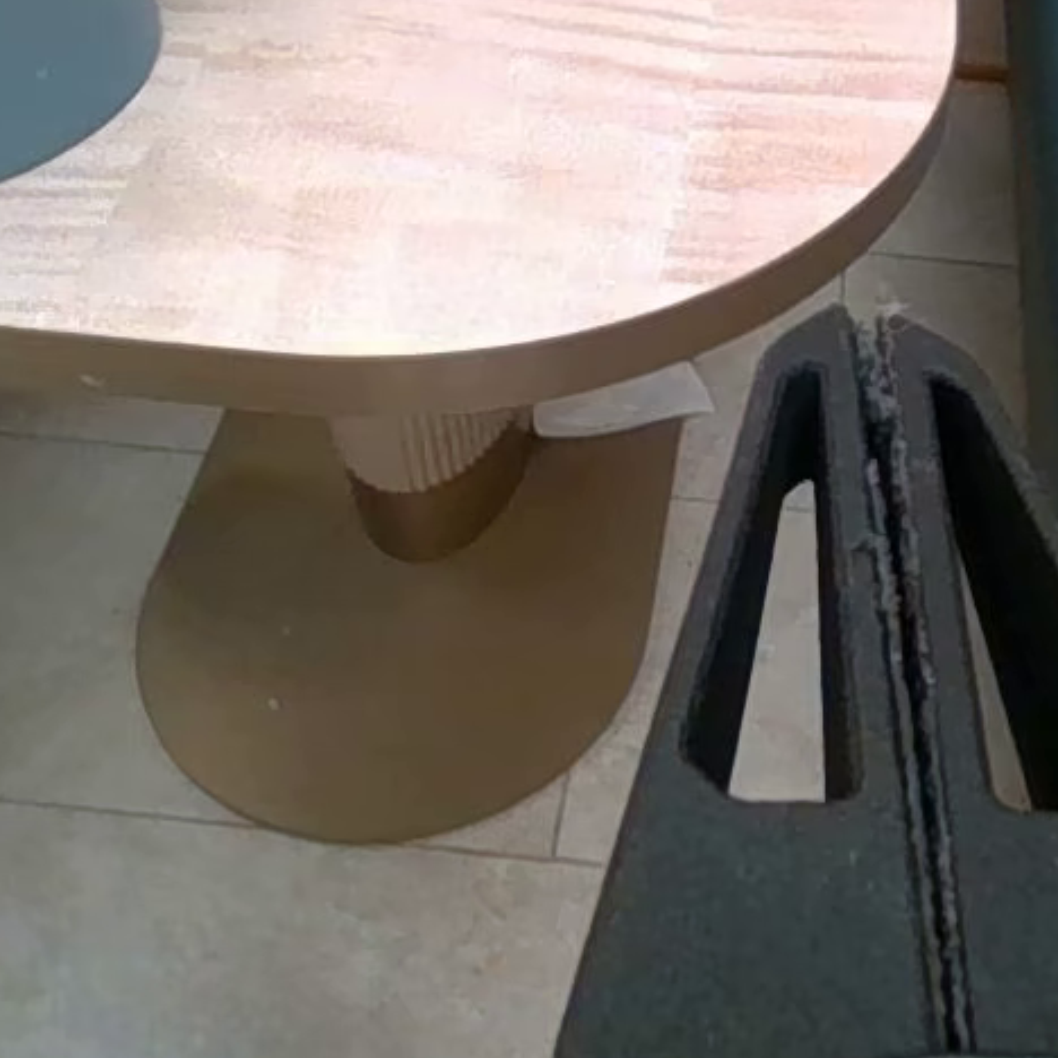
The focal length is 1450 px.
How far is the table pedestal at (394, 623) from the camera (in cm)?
111.4
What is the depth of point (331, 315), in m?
0.32
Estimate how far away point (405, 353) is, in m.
0.31
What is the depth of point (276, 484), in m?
1.18
